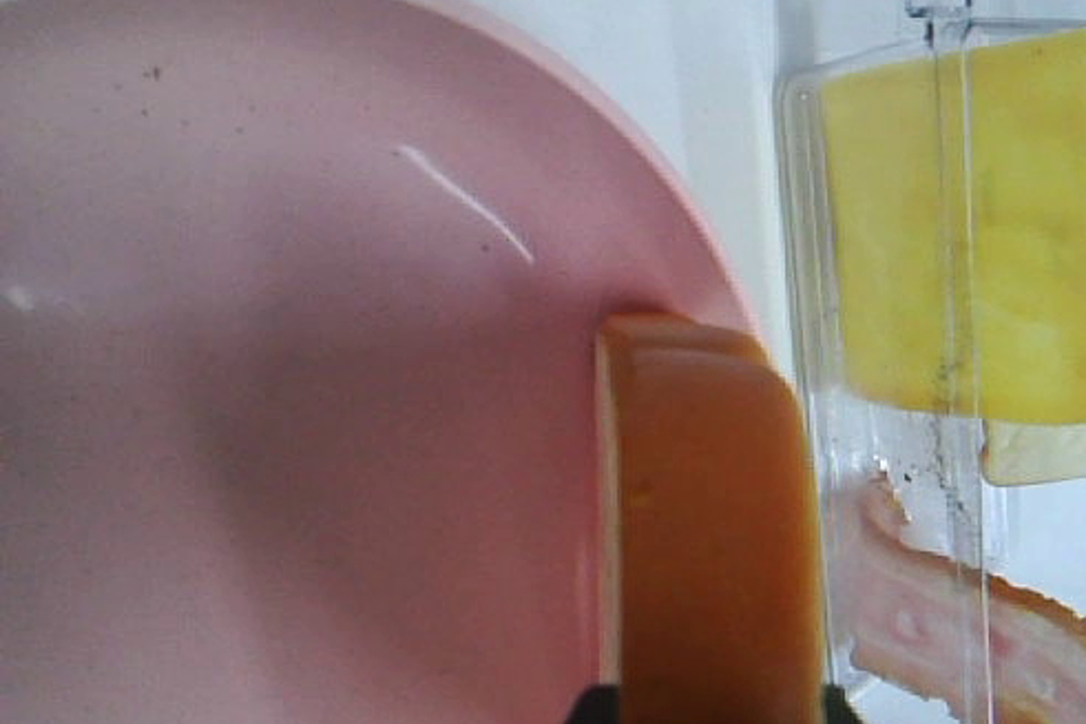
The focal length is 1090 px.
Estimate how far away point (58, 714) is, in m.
0.146
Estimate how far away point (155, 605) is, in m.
0.155
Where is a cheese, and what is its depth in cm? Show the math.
Pixel: (980, 291)
Edge pixels: (963, 53), (995, 417)
Span in pixels = √((995 − 963)² + (417 − 53)²) = 365 px
True span ≈ 7.9 cm
Depth = focal length × true span / span in pixels = 1090 × 7.9 / 365 = 23.6 cm
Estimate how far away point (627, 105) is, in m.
0.228
